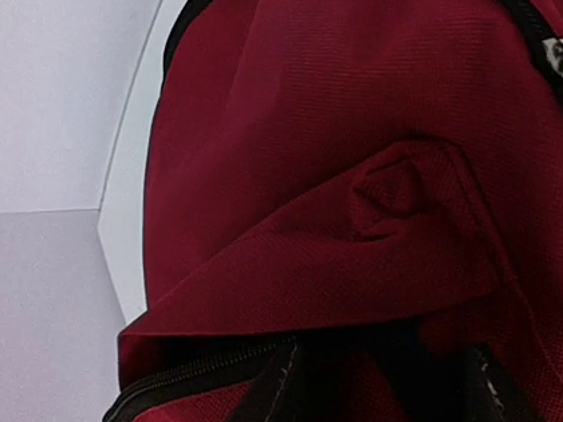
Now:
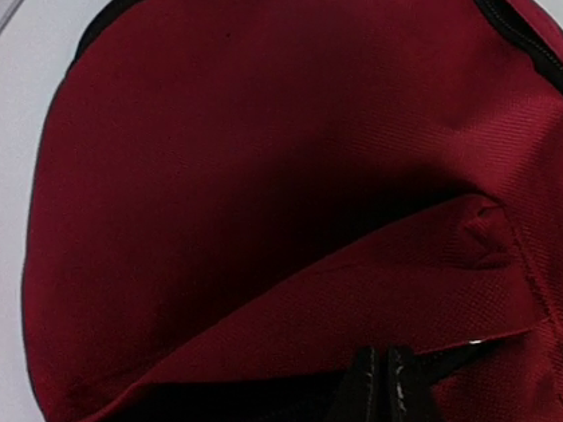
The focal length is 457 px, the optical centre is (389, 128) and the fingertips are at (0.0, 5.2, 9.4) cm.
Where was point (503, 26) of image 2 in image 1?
out of view
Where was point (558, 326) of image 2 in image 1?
[517, 298]
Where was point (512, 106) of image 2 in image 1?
[434, 25]
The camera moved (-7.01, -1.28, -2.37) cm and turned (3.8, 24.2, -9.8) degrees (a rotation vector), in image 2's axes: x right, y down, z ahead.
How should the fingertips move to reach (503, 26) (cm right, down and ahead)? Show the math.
Same point in image 1: out of view, so can't triangulate
Depth: about 15.1 cm
Right of the camera: about 3.9 cm
Down from the camera: about -3.5 cm
Offset = (right, down, depth) - fingertips = (3.9, -3.5, 15.1) - (0.0, 5.2, 9.4) = (3.9, -8.7, 5.7) cm
If I closed now, would that point be between the fingertips? no
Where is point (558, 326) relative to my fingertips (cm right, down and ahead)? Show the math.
Same point in image 1: (517, 298)
Lens distortion: large, but it has little effect on this depth
Corrected for the turn = (517, 298) rotated by (-3.8, -24.2, 9.8) degrees = (288, 334)
Parallax in x = 288 - 558 = -270 px
Pixels from centre = 288 - 389 = -101 px
Depth = (focal length * move right - pixels from centre * move ahead) / parallax = (457 * (-7.01) - (-101) * (-2.37)) / (-270) = (-3203.57 - 239.37) / (-270) = -3442.94 / (-270) = 12.8 cm
Right of the camera: about 5.3 cm
Down from the camera: about 6.2 cm
Offset = (right, down, depth) - fingertips = (5.3, 6.2, 12.8) - (0.0, 5.2, 9.4) = (5.3, 1.0, 3.4) cm
If I closed now, would that point be between the fingertips? no
